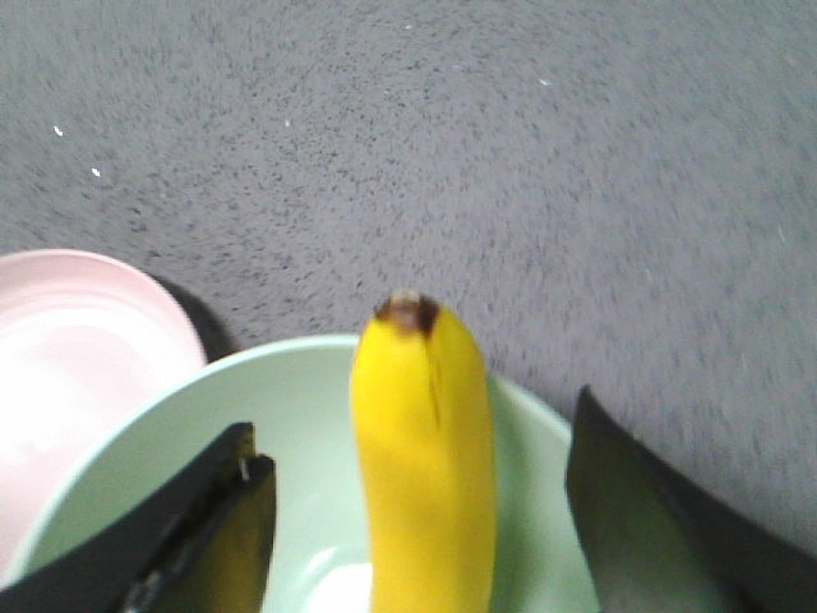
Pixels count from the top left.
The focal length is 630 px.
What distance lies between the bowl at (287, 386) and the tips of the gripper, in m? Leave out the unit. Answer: 0.111
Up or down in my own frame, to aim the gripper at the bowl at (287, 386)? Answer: down
